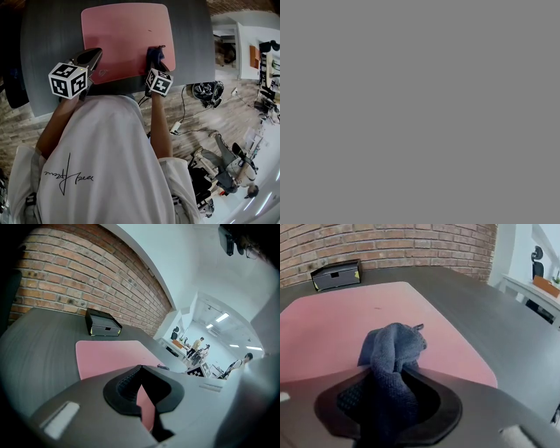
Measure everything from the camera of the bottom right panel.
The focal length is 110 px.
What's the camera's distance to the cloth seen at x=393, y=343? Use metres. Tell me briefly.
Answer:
From the lens, the cloth seen at x=393, y=343 is about 0.105 m away.
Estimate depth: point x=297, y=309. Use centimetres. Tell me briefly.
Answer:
The camera sees point x=297, y=309 at a depth of 17.4 cm.
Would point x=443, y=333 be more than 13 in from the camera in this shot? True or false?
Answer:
false
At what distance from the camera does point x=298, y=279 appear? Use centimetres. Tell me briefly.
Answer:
The distance from the camera to point x=298, y=279 is 32.6 cm.
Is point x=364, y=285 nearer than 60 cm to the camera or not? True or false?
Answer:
true
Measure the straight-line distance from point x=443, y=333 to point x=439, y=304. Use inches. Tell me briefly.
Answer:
Straight-line distance, point x=443, y=333 to point x=439, y=304: 3.9 in.
